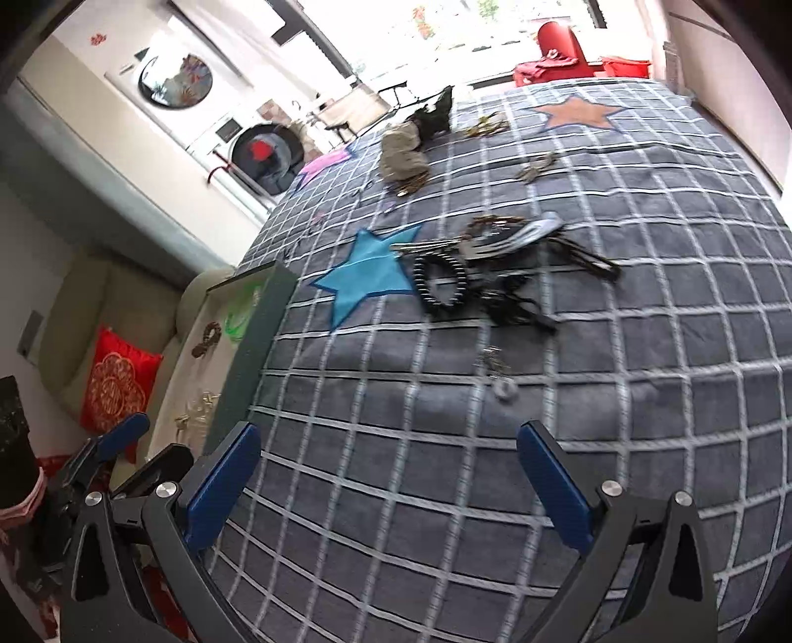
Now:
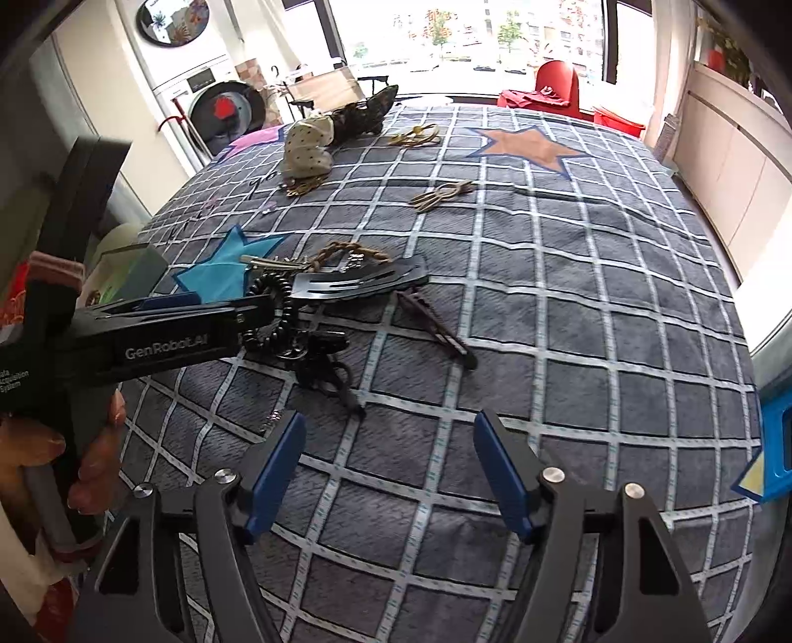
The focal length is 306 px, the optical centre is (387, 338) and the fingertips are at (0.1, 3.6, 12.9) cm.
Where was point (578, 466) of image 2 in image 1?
[706, 331]
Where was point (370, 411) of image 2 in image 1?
[559, 327]
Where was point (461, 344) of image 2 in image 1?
[606, 263]
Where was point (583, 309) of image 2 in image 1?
[671, 226]
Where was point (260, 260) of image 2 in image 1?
[411, 245]
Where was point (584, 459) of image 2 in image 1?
[709, 326]
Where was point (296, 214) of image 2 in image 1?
[420, 206]
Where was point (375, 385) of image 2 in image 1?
[556, 308]
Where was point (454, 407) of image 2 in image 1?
[616, 308]
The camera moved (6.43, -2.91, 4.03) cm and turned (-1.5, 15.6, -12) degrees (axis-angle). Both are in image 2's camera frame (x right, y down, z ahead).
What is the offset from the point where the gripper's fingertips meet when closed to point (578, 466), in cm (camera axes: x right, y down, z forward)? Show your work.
Same point in image 1: (706, 331)
Lens distortion: noticeable, but triangulation still works here
With the camera's turn undone = (706, 331) rotated by (1.5, -15.6, 12) degrees = (565, 371)
Shift in y = 371 − 466 = -95 px
Pixels from centre = 371 − 338 = 33 px
Depth = (focal length × move down − pixels from centre × move ahead) / shift = (306 × (-2.91) − 33 × 4.03) / (-95) = (-890.46 − 132.99) / (-95) = -1023.45 / (-95) = 10.8 cm
Right of the camera ≈ 8.5 cm
Down from the camera ≈ 5.8 cm
Offset = (right, down, depth) − fingertips = (8.5, 5.8, 10.8) − (0.1, 3.6, 12.9) = (8.4, 2.2, -2.1) cm
If I closed now, would that point be between the fingertips? no
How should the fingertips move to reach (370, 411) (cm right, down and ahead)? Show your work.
Same point in image 1: (559, 327)
Lens distortion: too large to triangulate
Estimated depth ≈ 14.4 cm
Right of the camera = (x − centre x) × depth / focal length = (370 − 387) × 14.4 / 306 = -0.8 cm
Down from the camera = (y − centre y) × depth / focal length = (411 − 338) × 14.4 / 306 = 3.4 cm
Offset = (right, down, depth) − fingertips = (-0.8, 3.4, 14.4) − (0.1, 3.6, 12.9) = (-0.9, -0.2, 1.5) cm
If I closed now, would that point be between the fingertips? maybe
